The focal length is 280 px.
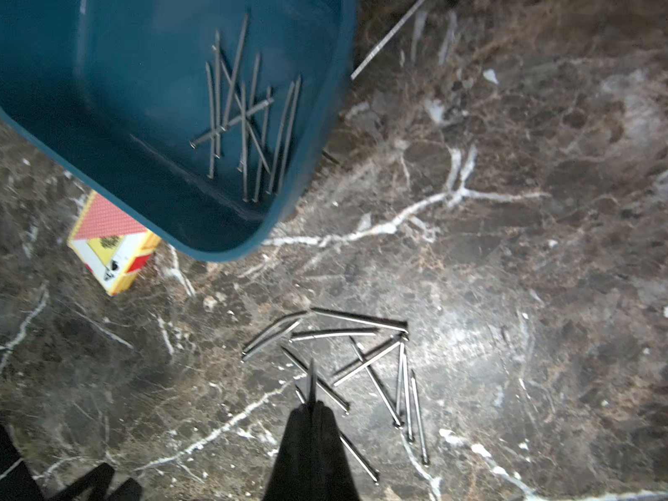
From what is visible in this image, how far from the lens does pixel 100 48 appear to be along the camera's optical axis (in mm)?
212

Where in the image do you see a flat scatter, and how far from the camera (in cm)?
[378,324], 21.0 cm

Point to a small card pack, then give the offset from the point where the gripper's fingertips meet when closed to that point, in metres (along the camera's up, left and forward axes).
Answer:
(114, 247), offset (0.055, 0.189, 0.140)

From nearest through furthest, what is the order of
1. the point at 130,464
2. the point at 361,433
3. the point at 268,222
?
1. the point at 268,222
2. the point at 361,433
3. the point at 130,464

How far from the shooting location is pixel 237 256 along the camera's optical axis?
0.498 ft

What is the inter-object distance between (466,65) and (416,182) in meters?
0.064

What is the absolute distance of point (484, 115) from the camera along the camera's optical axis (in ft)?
0.565

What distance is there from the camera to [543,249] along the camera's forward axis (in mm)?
180

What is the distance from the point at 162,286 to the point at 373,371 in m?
0.206

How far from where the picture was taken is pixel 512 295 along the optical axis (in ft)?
0.621

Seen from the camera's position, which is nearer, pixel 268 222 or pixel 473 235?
pixel 268 222

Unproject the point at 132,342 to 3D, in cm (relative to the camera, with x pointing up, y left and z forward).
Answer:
(-9.3, 21.8, 28.1)

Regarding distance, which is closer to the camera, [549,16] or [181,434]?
[549,16]

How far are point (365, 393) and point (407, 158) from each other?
16.9 cm

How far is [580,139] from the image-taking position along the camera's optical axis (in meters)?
0.165

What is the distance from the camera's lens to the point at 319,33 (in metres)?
0.178

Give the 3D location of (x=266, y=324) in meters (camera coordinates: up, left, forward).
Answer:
(-0.060, 0.059, 0.237)

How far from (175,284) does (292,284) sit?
0.393 feet

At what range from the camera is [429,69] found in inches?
6.81
